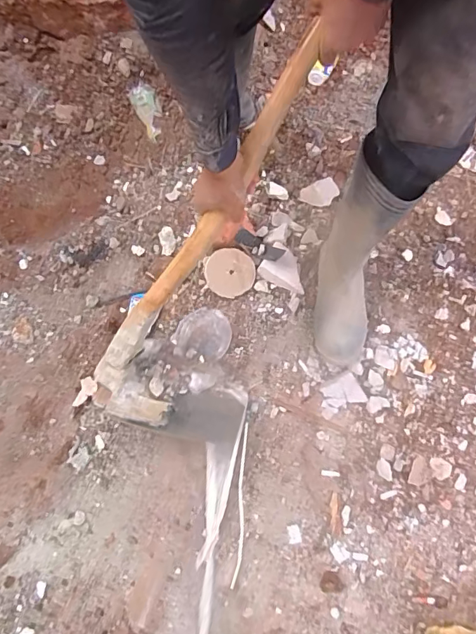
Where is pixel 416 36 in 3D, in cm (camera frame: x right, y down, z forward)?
(19.6, -30.8, 47.8)

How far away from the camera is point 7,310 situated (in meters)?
0.979

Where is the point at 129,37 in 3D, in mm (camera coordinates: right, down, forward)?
(-279, -721, 1109)

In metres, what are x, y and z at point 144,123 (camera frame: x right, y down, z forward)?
(-0.232, -0.479, 1.084)

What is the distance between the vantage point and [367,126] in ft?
3.727

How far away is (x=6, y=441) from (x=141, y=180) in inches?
24.54

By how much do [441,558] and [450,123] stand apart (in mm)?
667

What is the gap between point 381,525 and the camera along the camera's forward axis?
80.4cm

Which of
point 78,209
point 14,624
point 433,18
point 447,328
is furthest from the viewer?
point 78,209

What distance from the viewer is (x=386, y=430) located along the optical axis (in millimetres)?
856

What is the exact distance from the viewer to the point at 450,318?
0.919 meters

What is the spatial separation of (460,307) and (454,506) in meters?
0.365

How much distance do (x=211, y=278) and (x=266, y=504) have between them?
0.440 metres

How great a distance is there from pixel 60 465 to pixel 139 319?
0.330 meters

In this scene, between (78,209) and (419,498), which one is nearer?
(419,498)

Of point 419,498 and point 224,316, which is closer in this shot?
point 419,498

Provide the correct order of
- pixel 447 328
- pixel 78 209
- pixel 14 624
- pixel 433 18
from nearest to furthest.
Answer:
pixel 433 18 < pixel 14 624 < pixel 447 328 < pixel 78 209

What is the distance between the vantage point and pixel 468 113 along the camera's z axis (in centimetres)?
50.9

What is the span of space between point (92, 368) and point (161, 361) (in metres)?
0.157

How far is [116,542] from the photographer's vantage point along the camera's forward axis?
0.806 metres

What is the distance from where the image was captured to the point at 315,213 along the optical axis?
104.0 centimetres

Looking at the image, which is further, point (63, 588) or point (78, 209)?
point (78, 209)

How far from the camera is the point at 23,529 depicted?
822mm
